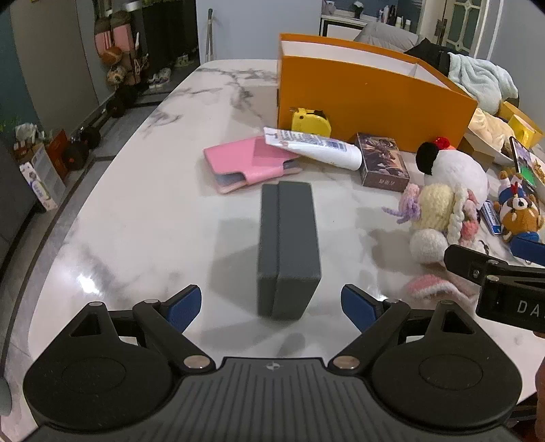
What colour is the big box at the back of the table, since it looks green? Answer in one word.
Orange
I'd like the distance from the camera to the spot at (260, 34). [meters]
1.487
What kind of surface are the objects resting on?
A shiny white tabletop
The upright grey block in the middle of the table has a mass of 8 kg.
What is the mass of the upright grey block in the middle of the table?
8 kg
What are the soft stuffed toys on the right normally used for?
They are normally used for playing with or cuddling.
What depth does the camera see the dark grey box seen at (288, 248) at? [meters]
0.139
